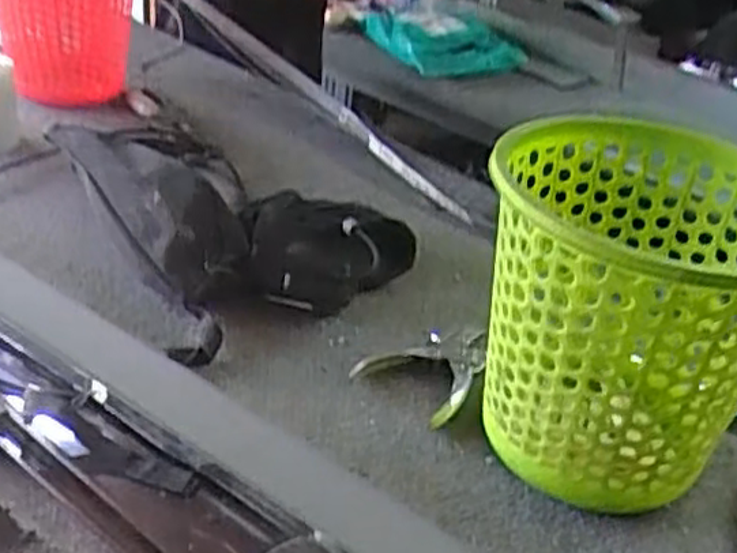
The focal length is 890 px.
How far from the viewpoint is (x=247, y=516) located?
2.031ft

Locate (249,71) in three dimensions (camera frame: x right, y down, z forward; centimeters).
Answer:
(-16.9, -29.3, 127.9)

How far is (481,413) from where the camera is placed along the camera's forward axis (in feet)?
2.42

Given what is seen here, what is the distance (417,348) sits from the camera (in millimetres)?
826

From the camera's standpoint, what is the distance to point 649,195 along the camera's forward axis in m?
0.76

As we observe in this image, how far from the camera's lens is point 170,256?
0.85m

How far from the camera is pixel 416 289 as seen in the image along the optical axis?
94.7 centimetres

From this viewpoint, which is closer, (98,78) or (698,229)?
(698,229)

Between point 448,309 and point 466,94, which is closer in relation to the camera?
point 448,309

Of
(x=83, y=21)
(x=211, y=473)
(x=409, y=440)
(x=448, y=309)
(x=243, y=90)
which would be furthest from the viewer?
(x=243, y=90)

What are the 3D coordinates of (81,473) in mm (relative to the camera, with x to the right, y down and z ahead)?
(-206, 141, 645)

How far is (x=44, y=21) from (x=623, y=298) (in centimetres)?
76.2

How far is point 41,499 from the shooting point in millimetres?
630

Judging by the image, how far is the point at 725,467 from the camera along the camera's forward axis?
74.5 centimetres

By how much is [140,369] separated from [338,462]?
174 mm

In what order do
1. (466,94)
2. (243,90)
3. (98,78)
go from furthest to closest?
(466,94) > (243,90) > (98,78)

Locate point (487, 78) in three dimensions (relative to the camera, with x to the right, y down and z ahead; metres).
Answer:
(0.259, -0.433, 1.939)

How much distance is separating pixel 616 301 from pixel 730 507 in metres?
0.26

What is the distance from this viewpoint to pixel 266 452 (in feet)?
2.25

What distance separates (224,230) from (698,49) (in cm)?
131.8

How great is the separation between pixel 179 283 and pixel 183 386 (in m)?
0.14

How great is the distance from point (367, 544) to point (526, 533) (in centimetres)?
12.5

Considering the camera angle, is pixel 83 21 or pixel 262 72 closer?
pixel 83 21
